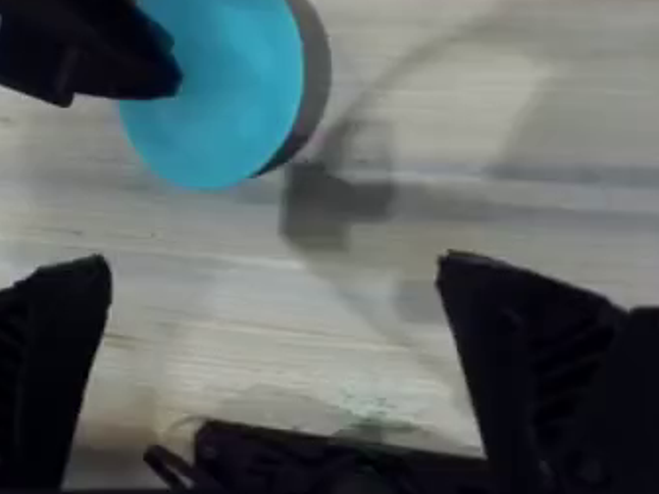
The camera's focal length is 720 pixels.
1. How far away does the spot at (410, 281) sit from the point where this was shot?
about 385 millimetres
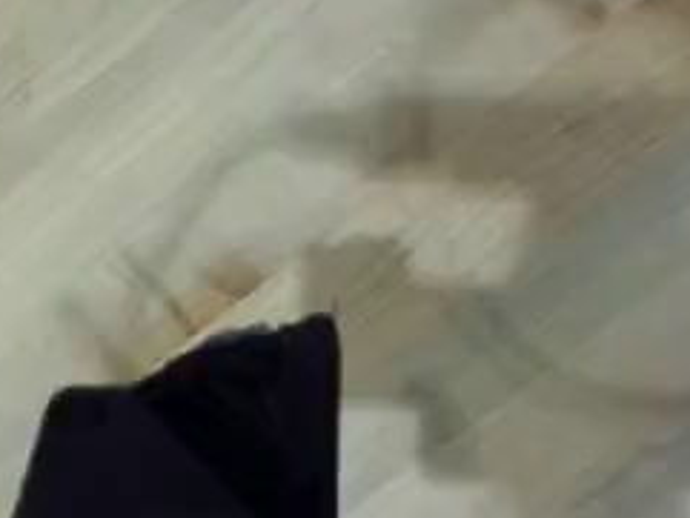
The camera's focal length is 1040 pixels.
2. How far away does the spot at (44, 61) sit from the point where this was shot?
about 416 millimetres
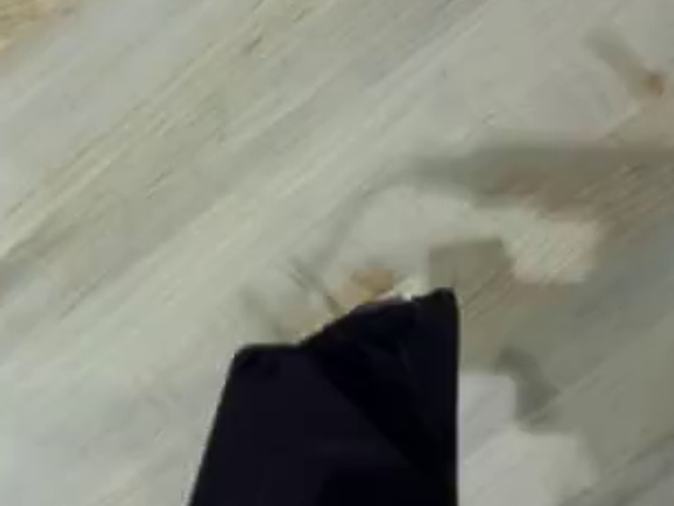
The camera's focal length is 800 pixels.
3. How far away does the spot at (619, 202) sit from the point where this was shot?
about 385 millimetres
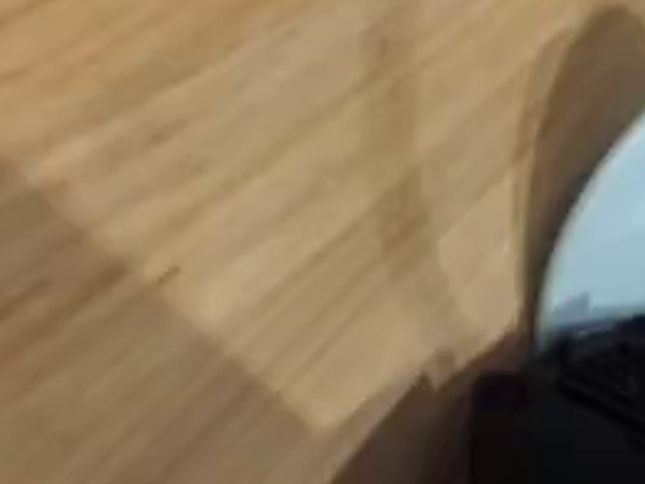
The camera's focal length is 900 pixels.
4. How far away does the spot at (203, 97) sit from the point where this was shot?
about 109 millimetres
